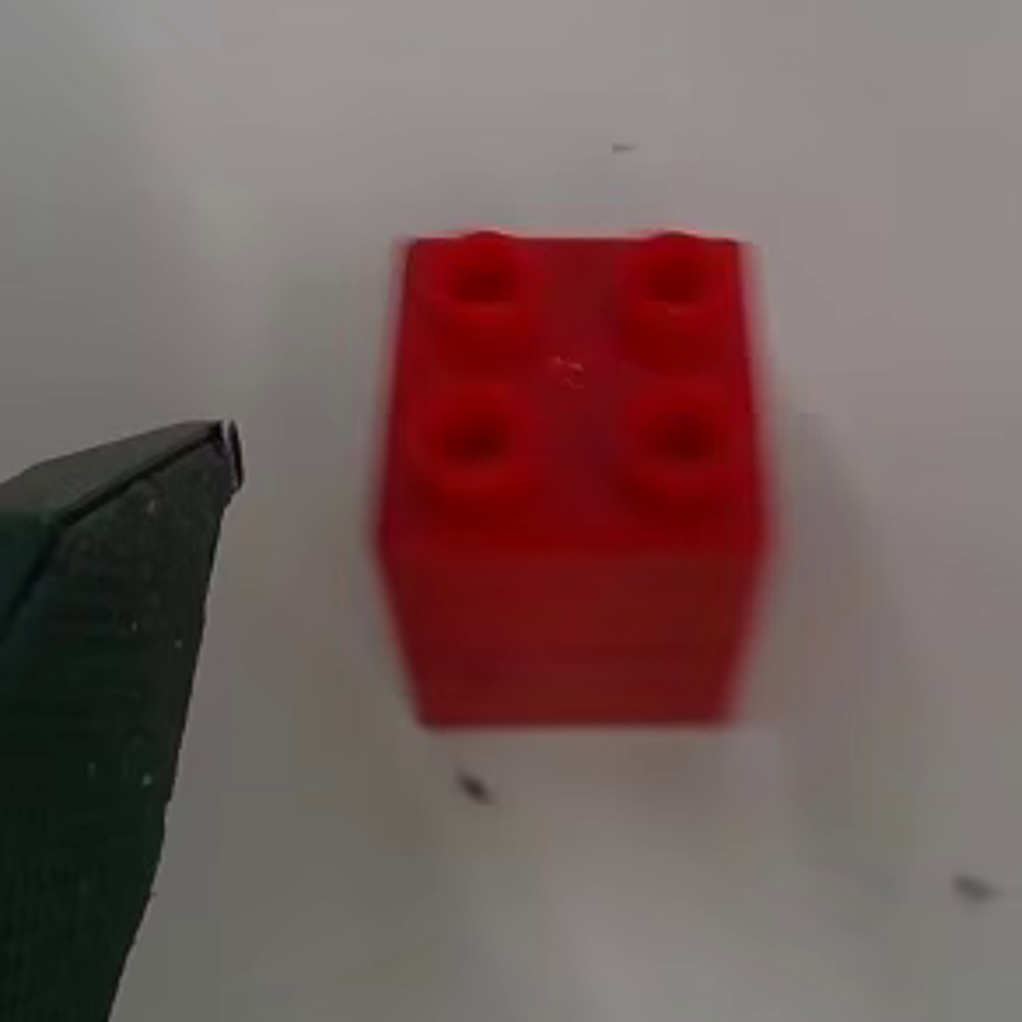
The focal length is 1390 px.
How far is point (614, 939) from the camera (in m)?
0.125
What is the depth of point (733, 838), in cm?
13.0
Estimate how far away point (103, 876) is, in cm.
7.6
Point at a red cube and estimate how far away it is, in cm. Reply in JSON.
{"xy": [579, 470], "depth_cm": 11.3}
